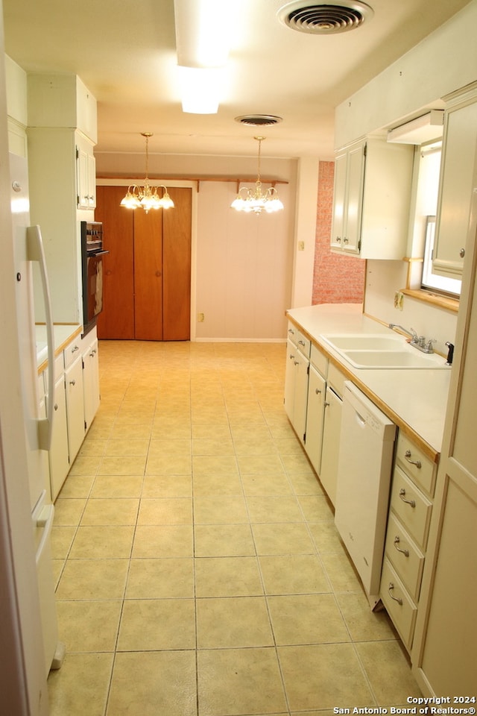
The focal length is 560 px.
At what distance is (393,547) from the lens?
85.1 inches

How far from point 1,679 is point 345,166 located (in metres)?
3.77

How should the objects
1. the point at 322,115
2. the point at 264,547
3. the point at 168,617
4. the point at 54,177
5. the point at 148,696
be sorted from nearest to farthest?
the point at 148,696
the point at 168,617
the point at 264,547
the point at 54,177
the point at 322,115

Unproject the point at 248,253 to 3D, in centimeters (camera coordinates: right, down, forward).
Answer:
(14, -142, 755)

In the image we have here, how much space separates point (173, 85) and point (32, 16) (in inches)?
49.2

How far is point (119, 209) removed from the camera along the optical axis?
7.32m

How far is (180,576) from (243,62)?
2.77m

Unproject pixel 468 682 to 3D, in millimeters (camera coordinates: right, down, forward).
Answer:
(639, 900, 1550)

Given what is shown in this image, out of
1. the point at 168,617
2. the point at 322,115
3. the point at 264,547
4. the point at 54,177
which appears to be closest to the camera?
the point at 168,617

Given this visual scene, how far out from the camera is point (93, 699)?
1905 mm

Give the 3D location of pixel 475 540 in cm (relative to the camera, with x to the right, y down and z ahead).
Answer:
(66, 51, 154)

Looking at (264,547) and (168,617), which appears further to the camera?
(264,547)

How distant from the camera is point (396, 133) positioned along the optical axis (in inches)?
130

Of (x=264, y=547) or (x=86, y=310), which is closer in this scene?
(x=264, y=547)

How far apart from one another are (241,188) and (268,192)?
41.8 inches

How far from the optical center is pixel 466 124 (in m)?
2.33

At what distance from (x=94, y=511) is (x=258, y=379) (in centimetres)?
310

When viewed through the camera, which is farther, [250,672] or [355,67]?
[355,67]

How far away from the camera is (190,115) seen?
4.73m

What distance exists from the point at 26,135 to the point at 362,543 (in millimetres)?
3310

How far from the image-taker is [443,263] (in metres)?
2.50

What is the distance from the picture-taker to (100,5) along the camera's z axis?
2.44 metres

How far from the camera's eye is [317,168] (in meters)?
7.19
